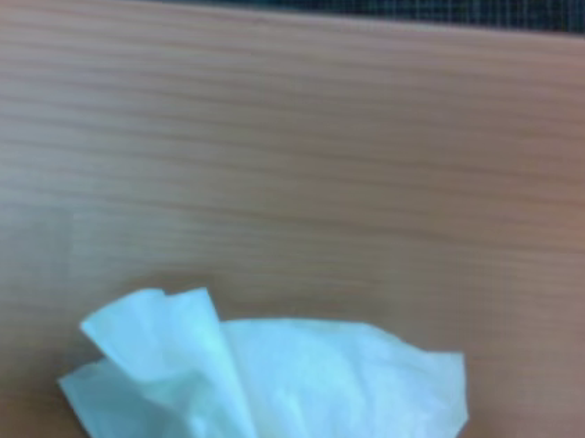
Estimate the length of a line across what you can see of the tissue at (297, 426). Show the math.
Actual span ≈ 6.1 cm
Edges: (83, 426), (462, 426)
Span in pixels = 462 − 83 = 379 px
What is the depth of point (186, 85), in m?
0.146
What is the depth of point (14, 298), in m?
0.145
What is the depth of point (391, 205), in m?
0.147
